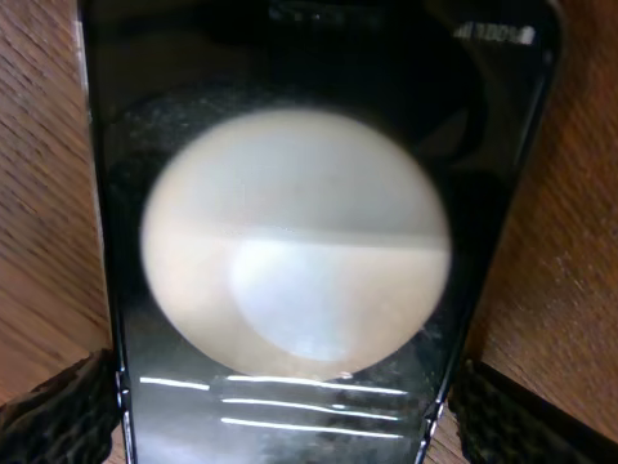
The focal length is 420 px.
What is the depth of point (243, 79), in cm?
6.7
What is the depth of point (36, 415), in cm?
6.6
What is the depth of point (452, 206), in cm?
7.6
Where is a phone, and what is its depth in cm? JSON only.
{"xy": [433, 68], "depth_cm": 6.5}
